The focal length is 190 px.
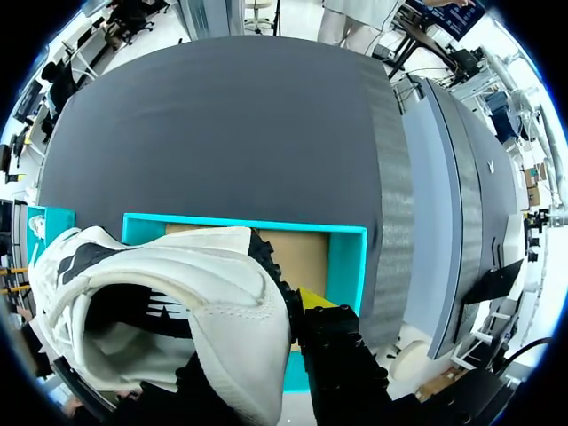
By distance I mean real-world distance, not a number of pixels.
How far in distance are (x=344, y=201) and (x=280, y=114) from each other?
25.2 cm

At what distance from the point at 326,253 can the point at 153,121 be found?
1.810ft

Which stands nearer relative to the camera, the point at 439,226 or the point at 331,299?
the point at 331,299

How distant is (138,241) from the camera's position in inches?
9.81

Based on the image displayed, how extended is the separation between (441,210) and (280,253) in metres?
0.69

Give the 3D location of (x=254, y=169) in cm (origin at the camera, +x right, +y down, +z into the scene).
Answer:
(-6.0, -10.0, 38.3)

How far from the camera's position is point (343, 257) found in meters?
0.31

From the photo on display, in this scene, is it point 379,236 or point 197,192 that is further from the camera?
point 379,236

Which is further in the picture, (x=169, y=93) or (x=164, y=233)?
(x=169, y=93)

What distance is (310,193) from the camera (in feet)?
1.28

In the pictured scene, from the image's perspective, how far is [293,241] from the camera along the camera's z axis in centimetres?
37.3

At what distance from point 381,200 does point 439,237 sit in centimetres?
46.0

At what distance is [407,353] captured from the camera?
28.49 inches

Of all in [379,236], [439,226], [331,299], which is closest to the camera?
[331,299]

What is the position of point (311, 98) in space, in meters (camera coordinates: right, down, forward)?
(0.076, -0.306, 0.412)

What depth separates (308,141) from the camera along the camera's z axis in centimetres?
40.0

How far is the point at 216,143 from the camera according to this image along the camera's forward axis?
0.38 metres

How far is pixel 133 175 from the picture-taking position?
0.35 m

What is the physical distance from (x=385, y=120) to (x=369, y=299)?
0.49 meters

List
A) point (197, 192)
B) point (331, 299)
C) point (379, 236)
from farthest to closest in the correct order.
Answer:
point (379, 236) > point (197, 192) > point (331, 299)

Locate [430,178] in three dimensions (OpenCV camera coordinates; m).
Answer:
(0.656, -0.170, 0.626)

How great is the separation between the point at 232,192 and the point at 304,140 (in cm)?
19.7

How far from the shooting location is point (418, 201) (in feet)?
2.34
